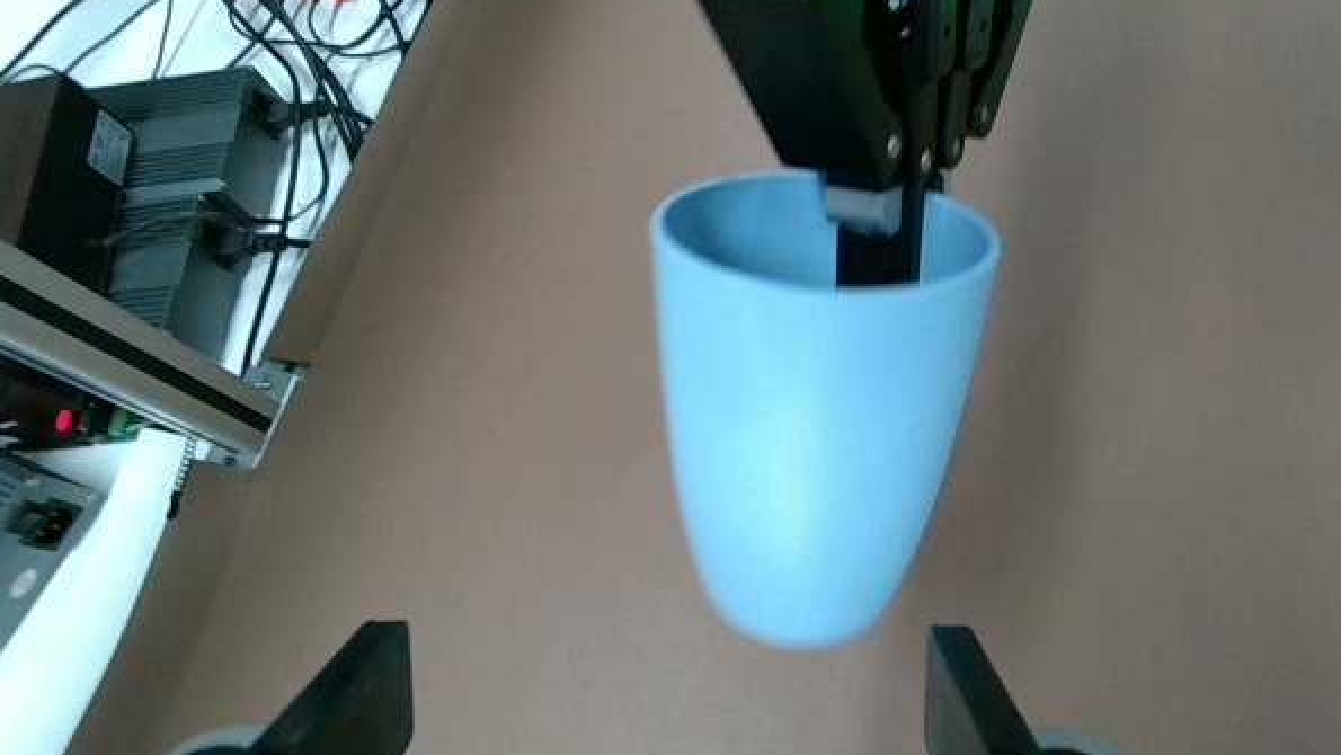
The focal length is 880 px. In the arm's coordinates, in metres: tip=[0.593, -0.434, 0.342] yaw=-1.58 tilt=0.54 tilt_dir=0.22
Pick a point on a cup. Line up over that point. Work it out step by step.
Cup: at (814, 393)
Going straight down, the gripper lands at: (804, 689)
Gap right in the picture ≈ 0.026 m
Gap up in the picture ≈ 0.070 m
Picture right, in the arm's axes = (cos(yaw), sin(yaw)) = (cos(-1.58), sin(-1.58)) = (-0.009, -1.000)
Picture up, in the arm's axes = (-sin(yaw), cos(yaw)) = (1.000, -0.009)
Move = gap right × picture right + gap up × picture up = 0.026 × (-0.009, -1.000) + 0.070 × (1.000, -0.009) = (0.070, -0.027) m
New position = tip + move = (0.593, -0.434) + (0.070, -0.027) = (0.663, -0.461) m
Length of the move = √(0.070² + (-0.027)²) = 0.075 m
Lined up already (within 0.02 m)? 0.075 ≥ 0.02, so no
